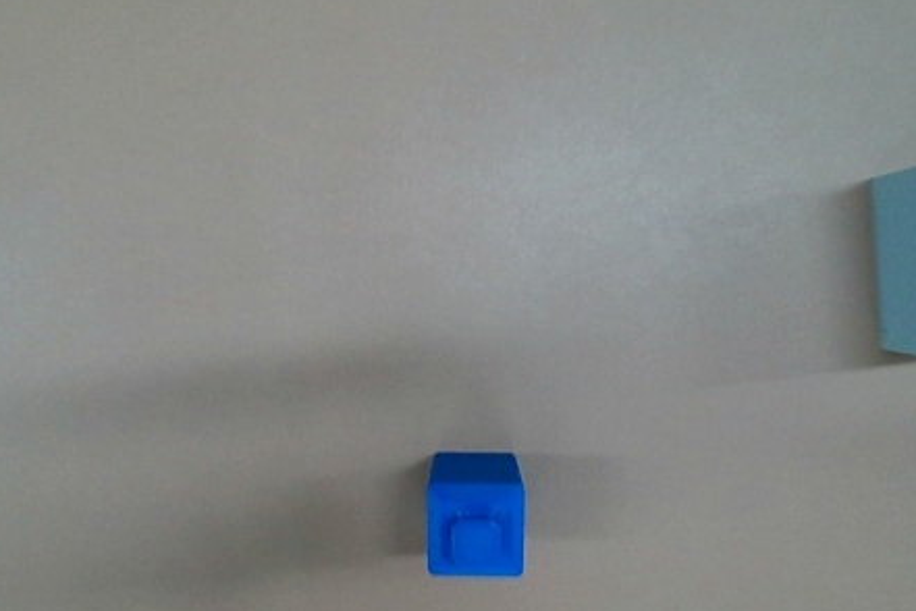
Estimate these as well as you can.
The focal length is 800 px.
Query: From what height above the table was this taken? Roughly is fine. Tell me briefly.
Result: The camera is 426 mm above the table.
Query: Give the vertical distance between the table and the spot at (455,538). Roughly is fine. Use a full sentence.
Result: Relative to the table, the height of the spot at (455,538) is 72 mm.
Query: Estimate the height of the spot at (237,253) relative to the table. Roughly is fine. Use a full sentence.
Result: Relative to the table, the height of the spot at (237,253) is 0 mm.
